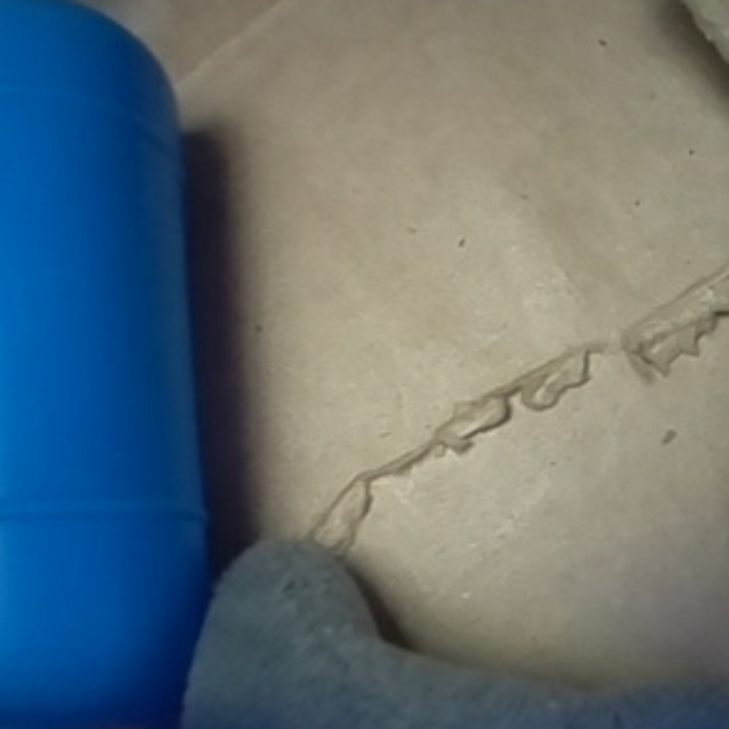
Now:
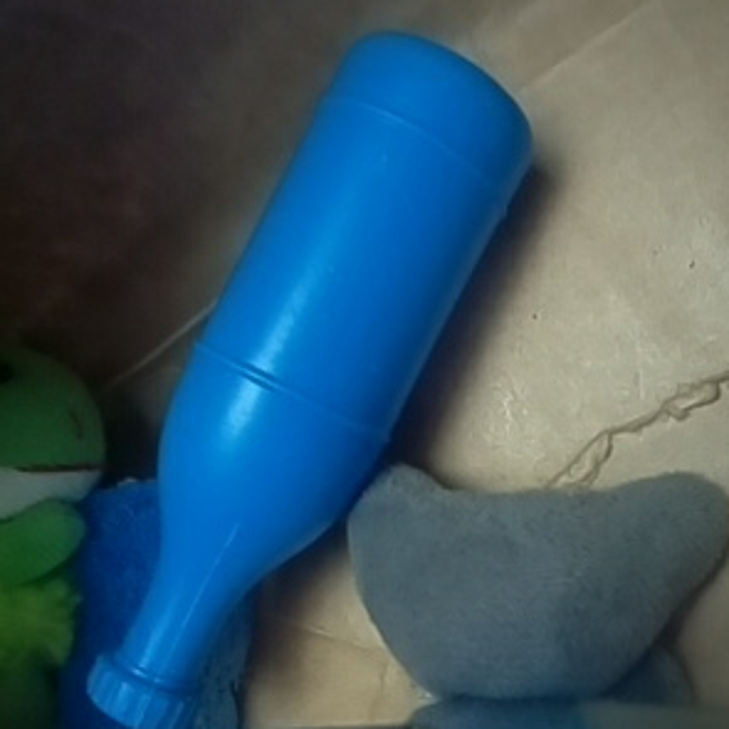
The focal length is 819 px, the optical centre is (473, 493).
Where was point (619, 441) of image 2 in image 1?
[379, 489]
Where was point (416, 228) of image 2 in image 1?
[37, 185]
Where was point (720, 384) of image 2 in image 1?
[510, 398]
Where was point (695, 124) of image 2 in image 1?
[454, 64]
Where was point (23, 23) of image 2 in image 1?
out of view
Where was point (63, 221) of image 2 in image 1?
out of view
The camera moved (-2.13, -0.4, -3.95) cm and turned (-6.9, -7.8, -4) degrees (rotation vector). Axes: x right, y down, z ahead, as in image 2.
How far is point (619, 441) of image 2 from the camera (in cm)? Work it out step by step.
In image 1: (379, 489)
Lens distortion: small
Corrected for the turn = (379, 489) rotated by (6.9, 7.8, 4) degrees = (495, 387)
Shift in x = 495 − 619 = -124 px
Pixels from centre = 495 − 473 = 22 px
Depth = (focal length × move right − pixels from centre × move ahead) ÷ shift = (819 × (-2.13) − 22 × (-3.95)) ÷ (-124) = (-1744.47 − (-86.9)) ÷ (-124) = -1657.57 ÷ (-124) = 13.4 cm
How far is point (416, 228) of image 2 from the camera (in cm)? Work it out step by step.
In image 1: (37, 185)
Lens distortion: too large to triangulate
Depth ≈ 11.8 cm
